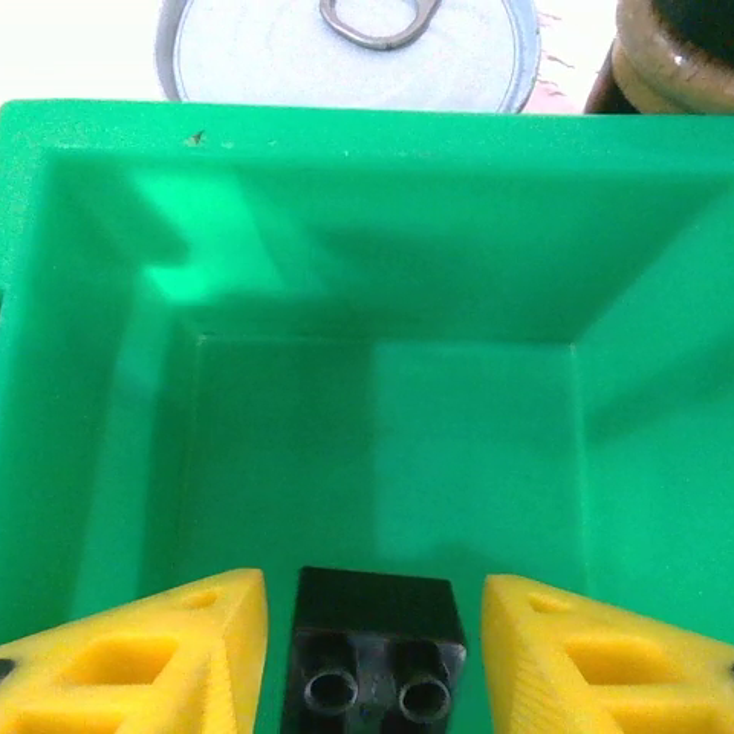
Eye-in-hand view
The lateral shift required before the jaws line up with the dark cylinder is 5.2cm right.
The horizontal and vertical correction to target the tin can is 0.6cm left and 8.1cm up.
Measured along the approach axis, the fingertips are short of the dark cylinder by 3.1cm.
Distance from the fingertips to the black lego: 1.5cm.
